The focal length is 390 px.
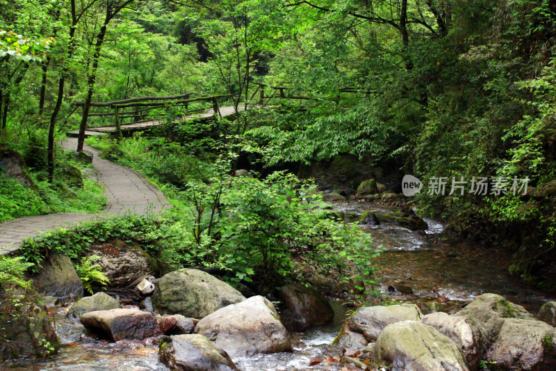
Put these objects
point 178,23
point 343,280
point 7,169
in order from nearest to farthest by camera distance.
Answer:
point 343,280, point 7,169, point 178,23

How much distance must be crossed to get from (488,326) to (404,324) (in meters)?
1.64

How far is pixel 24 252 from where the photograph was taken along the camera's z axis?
15.9 feet

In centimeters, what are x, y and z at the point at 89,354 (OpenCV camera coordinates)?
(-194, 174, 403)

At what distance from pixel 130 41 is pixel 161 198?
7.79 metres

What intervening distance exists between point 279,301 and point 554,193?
4727 millimetres

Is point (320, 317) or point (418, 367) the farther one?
point (320, 317)

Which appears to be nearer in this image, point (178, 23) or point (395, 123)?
point (395, 123)

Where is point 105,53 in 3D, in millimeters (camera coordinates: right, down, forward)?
(-6456, -4956, 14711)

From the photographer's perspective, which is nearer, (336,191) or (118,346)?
(118,346)

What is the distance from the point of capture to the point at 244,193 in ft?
19.9

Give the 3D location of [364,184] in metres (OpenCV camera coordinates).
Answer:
(3.91, -0.06, 17.72)

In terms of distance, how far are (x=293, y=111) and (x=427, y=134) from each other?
5.85m

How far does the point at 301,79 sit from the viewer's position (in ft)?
45.4

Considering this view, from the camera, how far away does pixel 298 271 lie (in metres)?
7.18

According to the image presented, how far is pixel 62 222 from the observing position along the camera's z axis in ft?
20.5

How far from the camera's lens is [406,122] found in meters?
12.9

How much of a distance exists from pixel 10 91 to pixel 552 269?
11.8 m

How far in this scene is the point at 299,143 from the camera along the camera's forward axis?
41.6 feet

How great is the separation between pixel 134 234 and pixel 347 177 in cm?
1446

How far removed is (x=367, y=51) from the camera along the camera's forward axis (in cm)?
1270

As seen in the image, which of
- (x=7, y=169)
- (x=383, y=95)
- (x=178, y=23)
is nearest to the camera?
(x=7, y=169)

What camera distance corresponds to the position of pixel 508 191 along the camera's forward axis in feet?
23.0
